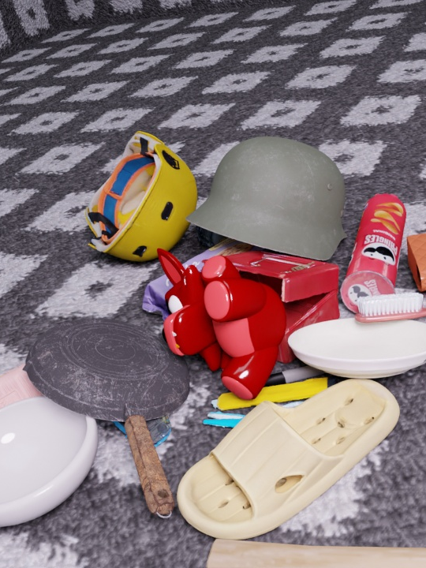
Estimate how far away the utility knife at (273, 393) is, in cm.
86.9
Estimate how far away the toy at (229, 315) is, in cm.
88.9
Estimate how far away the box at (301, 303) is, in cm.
98.1
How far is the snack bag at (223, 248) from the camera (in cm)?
108.1
